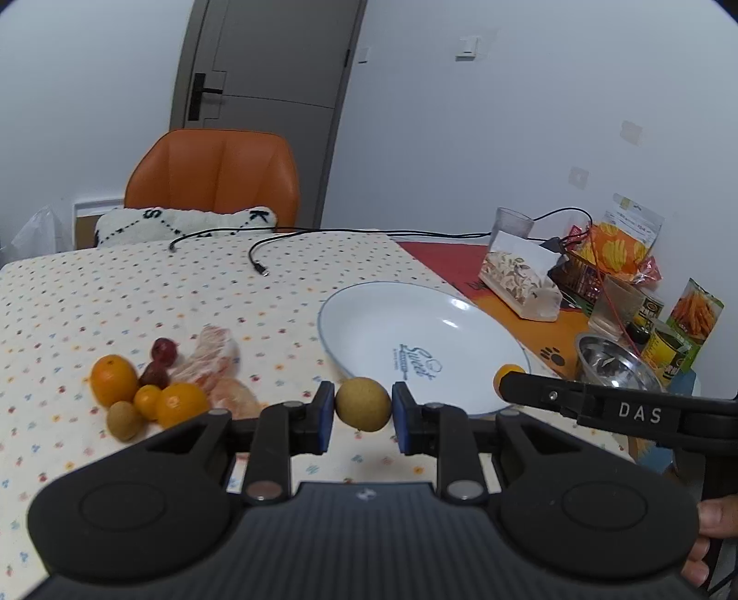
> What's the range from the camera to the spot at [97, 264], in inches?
14.5 inches
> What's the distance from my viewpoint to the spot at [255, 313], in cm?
35.6 centimeters
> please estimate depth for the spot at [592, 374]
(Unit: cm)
29.8 centimeters
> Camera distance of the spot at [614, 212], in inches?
25.5 inches
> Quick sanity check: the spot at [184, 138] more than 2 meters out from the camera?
No
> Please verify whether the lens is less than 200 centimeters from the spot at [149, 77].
Yes
